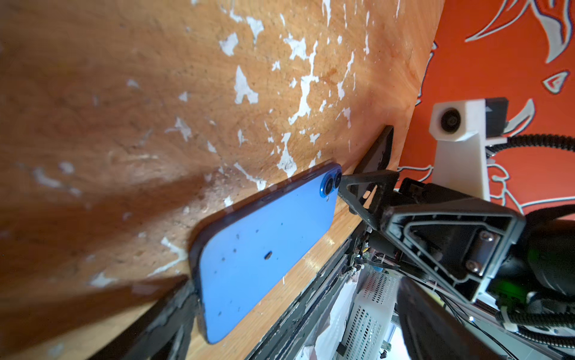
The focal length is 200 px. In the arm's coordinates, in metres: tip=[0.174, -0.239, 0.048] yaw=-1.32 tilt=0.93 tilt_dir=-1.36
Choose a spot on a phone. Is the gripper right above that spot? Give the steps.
Phone: pixel (264, 252)
Spot straight below the gripper: (242, 254)
Offset right in the picture: about 0.015 m
Offset up in the picture: about -0.012 m
Picture right, in the arm's axes = (cos(yaw), sin(yaw)) = (cos(-1.32), sin(-1.32)) = (0.248, -0.969)
Picture up, in the arm's axes = (-sin(yaw), cos(yaw)) = (0.969, 0.248)
Move = offset right * picture right + offset up * picture up = 0.015 * (0.248, -0.969) + (-0.012) * (0.969, 0.248) = (-0.008, -0.018) m
Target = tip + move = (0.174, -0.239) + (-0.008, -0.018) = (0.166, -0.257) m
Distance to move = sqrt((-0.008)^2 + (-0.018)^2) = 0.01970 m
Lined up (within 0.02 m)? 0.01970 < 0.02, so yes
